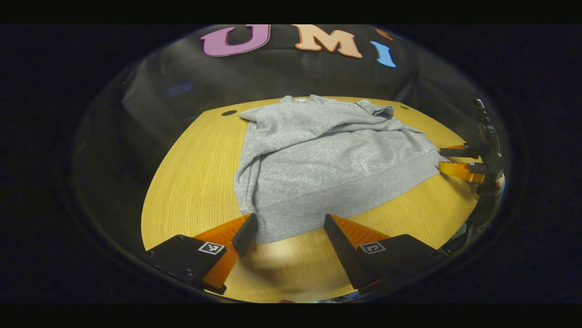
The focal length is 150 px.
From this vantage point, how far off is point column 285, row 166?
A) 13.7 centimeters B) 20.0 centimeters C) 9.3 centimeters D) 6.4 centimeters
B
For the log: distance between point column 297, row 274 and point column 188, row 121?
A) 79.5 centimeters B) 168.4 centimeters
A
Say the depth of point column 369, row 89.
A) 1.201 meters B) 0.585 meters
B
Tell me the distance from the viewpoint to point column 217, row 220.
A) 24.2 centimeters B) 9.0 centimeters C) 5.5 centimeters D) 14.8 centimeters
D
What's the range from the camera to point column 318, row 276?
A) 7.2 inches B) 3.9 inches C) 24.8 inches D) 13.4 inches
B
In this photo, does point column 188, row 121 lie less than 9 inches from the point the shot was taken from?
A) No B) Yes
A
